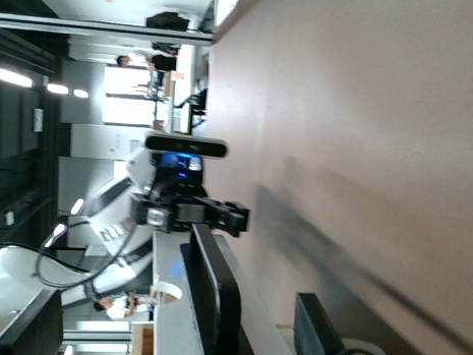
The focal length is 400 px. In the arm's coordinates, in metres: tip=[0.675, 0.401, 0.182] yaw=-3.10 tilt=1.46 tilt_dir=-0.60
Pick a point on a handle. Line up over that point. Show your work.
Handle: pixel (216, 307)
Spot straight below the gripper: right of the picture
Error right in the picture ≈ -0.058 m
Error up in the picture ≈ 0.005 m
Picture right, in the arm's axes = (cos(yaw), sin(yaw)) = (cos(-3.10), sin(-3.10)) = (-0.999, -0.042)
Picture up, in the arm's axes = (-sin(yaw), cos(yaw)) = (0.042, -0.999)
Move = error right × picture right + error up × picture up = -0.058 × (-0.999, -0.042) + 0.005 × (0.042, -0.999) = (0.058, -0.003) m
Target = tip + move = (0.675, 0.401) + (0.058, -0.003) = (0.733, 0.398) m
Distance to move = √(0.058² + (-0.003)²) = 0.058 m
Already lined up (within 0.02 m)? 0.058 ≥ 0.02, so no
